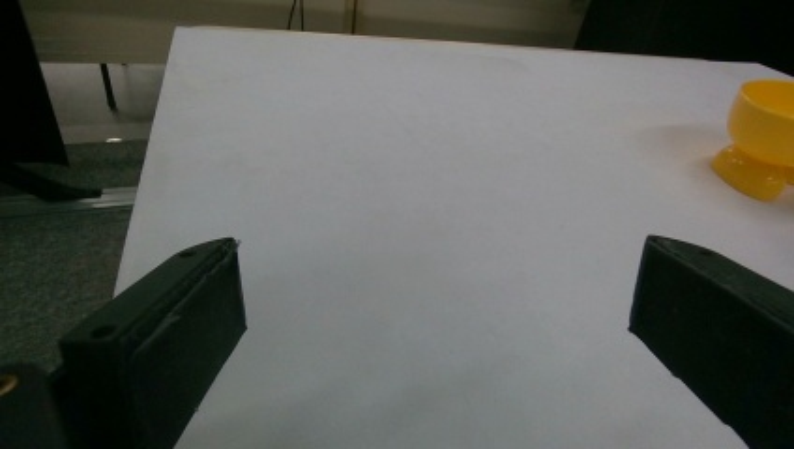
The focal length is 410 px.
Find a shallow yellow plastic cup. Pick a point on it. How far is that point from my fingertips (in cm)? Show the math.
Where the fingertips would meet: pixel (431, 251), depth ≈ 11.4 cm
Shallow yellow plastic cup: pixel (753, 163), depth ≈ 26.7 cm
Ahead = object depth - fingertip depth = 26.7 - 11.4 = 15.3 cm
Right of the fingertips ≈ 22.6 cm
Down from the fingertips ≈ -4.8 cm
Straight-line distance = √(ahead² + right² + down²) = √(15.3² + 22.6² + (-4.8)²) = 27.7 cm
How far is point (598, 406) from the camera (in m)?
0.14
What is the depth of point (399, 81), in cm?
32.8
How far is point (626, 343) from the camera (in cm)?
16.7
